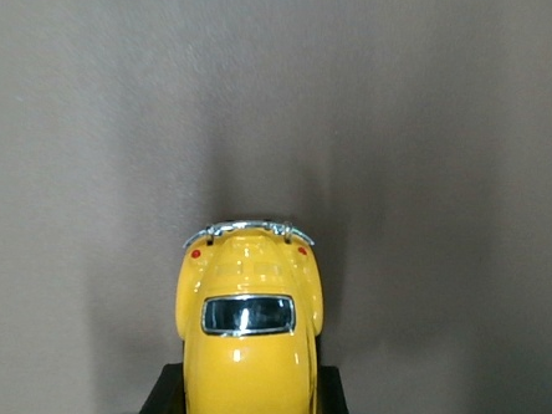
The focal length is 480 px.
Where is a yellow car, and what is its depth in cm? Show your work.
Location: (248, 303)
Edge pixels: (184, 361), (316, 361)
Size in the image = 316 - 184 = 132 px
Real size ≈ 3.9 cm
Depth = focal length * real size / size in the image = 480 * 3.9 / 132 = 14.2 cm
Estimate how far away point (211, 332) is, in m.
0.137
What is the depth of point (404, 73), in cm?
16.4
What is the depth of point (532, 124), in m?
0.169
